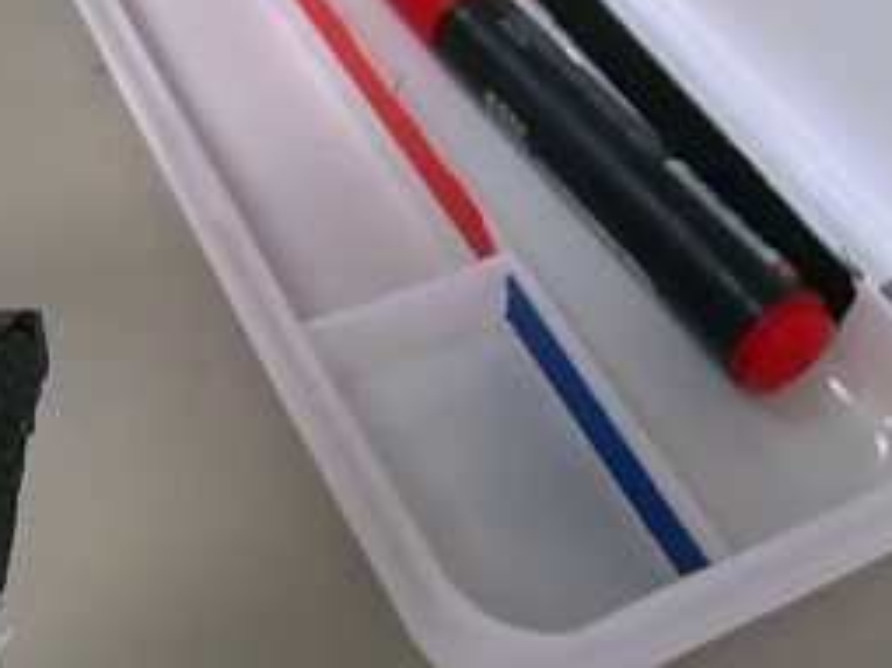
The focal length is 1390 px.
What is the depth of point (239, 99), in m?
0.287
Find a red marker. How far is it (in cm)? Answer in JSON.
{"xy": [732, 292], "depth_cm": 23.7}
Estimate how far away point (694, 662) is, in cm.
20.1
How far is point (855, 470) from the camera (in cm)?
22.5
